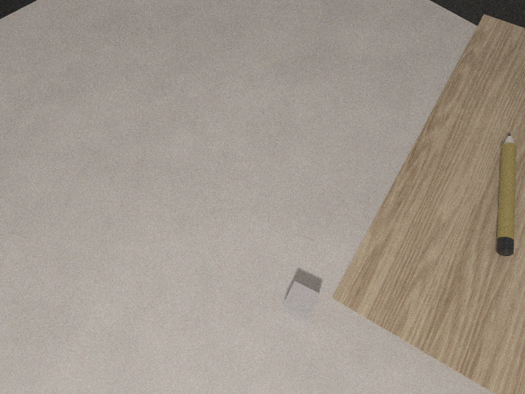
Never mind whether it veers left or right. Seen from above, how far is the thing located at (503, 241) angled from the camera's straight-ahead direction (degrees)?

19

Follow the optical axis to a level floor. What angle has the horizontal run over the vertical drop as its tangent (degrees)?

28

